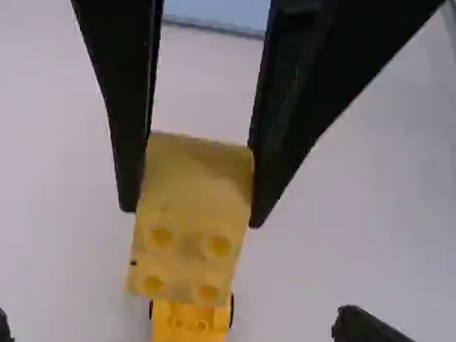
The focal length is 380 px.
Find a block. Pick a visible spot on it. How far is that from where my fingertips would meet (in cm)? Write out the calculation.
Where the fingertips would meet: at (174, 324), depth ≈ 9.5 cm
Block: at (195, 198), depth ≈ 9.9 cm
Forward = object depth - fingertip depth = 9.9 - 9.5 = 0.4 cm
Right of the fingertips ≈ 0.6 cm
Down from the fingertips ≈ -3.1 cm
Total distance = sqrt(forward^2 + right^2 + down^2) = sqrt(0.4^2 + 0.6^2 + (-3.1)^2) = 3.2 cm
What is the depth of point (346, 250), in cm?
32.2
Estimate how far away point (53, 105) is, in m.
0.405
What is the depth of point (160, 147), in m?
0.105
